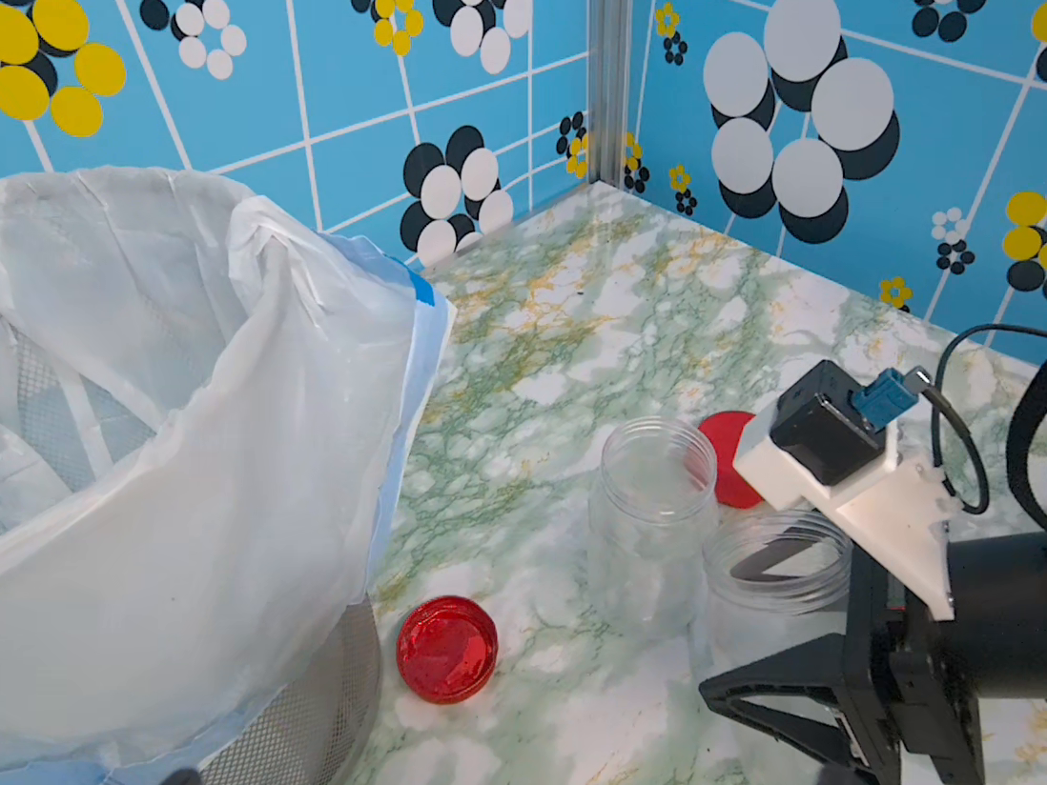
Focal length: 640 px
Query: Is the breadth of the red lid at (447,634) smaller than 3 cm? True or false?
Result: False
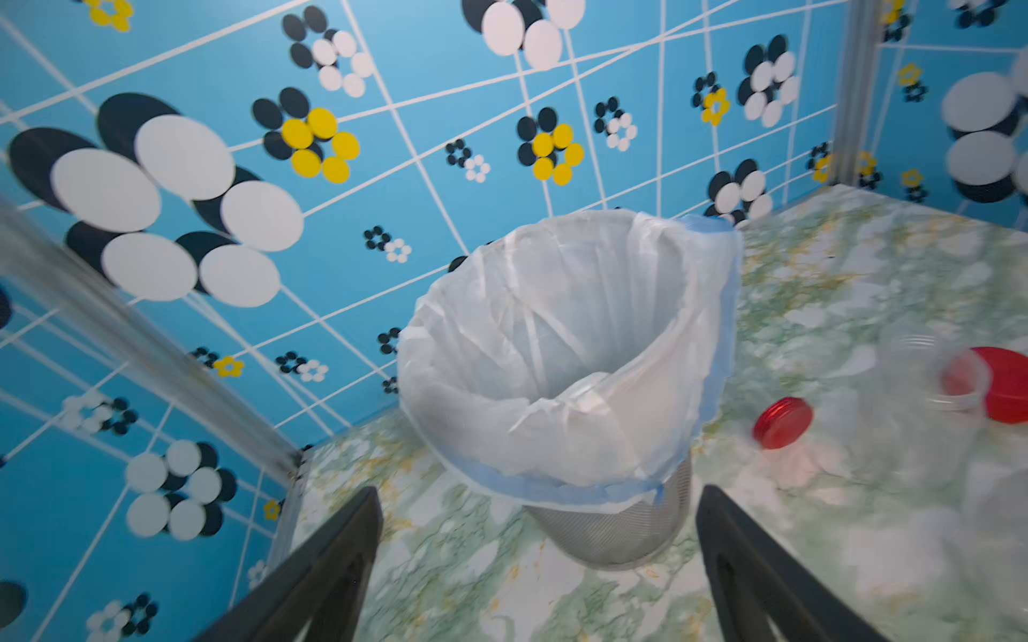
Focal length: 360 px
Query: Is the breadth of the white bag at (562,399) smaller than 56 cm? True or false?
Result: True
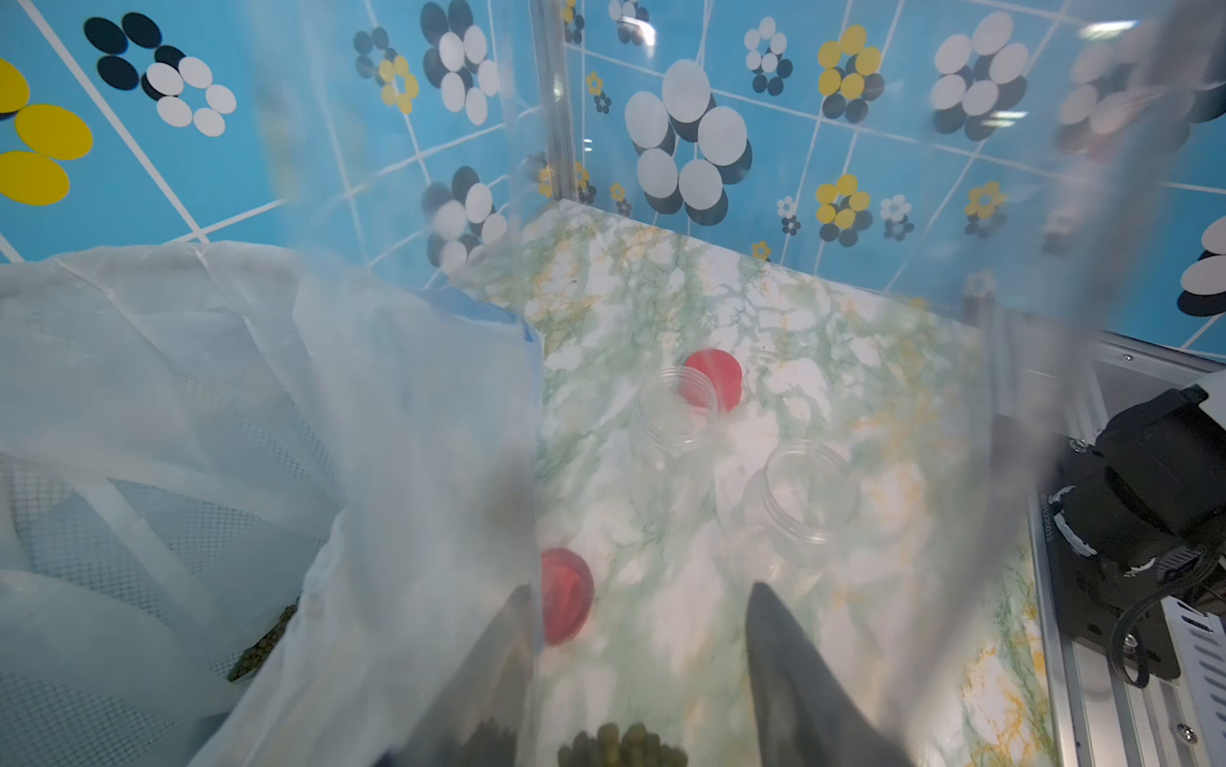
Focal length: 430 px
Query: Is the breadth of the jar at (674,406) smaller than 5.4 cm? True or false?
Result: False
